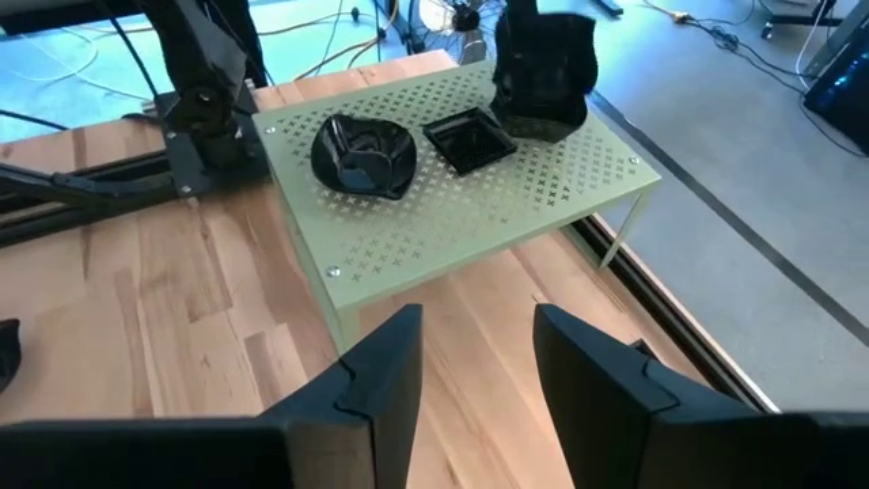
Relative to where the jaws point in the wrist view, the small square black plate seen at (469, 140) is 0.4 cm up.
The forward distance from the fingertips along the tool axis to the small square black plate is 31.3 cm.
